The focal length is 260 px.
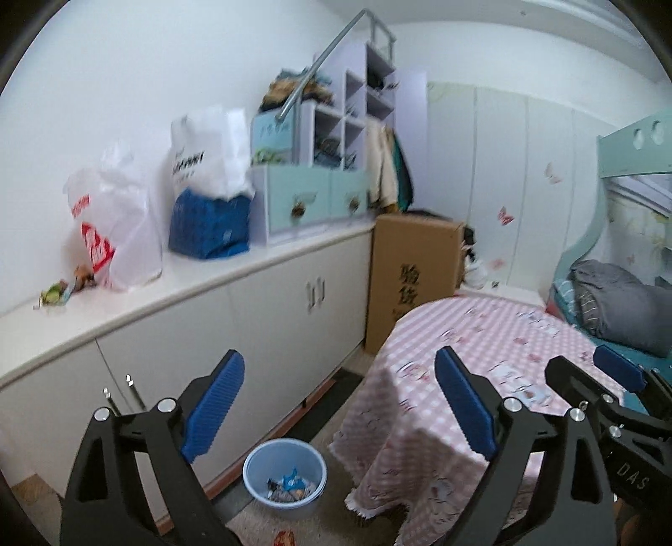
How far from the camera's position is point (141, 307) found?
429 millimetres

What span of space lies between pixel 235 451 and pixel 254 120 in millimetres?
1442

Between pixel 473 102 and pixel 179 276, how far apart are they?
2034mm

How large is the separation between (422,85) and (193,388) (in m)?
2.09

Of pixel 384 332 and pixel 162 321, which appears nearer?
pixel 162 321

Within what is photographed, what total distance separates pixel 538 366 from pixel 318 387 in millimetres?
1031

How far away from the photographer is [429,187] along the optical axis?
172.9 cm

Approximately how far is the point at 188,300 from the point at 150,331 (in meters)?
0.12

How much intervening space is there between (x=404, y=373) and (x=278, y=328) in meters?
0.56

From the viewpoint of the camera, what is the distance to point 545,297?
148.3 cm

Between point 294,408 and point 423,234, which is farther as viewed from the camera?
point 423,234

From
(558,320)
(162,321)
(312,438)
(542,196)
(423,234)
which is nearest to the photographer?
(162,321)

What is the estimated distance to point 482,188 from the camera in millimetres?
1537

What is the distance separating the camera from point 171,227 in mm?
792

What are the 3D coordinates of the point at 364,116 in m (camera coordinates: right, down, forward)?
(0.153, -0.936, 1.257)

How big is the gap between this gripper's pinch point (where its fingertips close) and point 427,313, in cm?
51.3

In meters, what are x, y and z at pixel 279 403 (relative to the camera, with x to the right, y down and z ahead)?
(-0.237, 0.494, 0.937)

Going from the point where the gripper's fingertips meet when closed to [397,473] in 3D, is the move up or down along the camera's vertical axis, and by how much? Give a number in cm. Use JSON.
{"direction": "down", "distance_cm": 29.2}

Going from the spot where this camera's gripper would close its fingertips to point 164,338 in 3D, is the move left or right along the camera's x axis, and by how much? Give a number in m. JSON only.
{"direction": "left", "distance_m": 0.398}

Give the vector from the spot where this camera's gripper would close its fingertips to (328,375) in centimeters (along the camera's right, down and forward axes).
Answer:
(-4.8, 45.9, 115.4)

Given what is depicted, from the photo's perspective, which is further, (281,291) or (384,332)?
(384,332)

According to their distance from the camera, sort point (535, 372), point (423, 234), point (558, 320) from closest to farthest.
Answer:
1. point (535, 372)
2. point (558, 320)
3. point (423, 234)

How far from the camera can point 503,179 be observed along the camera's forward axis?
56.53 inches

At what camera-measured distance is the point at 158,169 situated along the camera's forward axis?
73.5cm

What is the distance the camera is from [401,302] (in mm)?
1361

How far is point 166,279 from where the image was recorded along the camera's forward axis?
0.58m

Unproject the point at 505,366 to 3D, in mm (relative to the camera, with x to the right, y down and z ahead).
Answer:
(314, 162, 389)
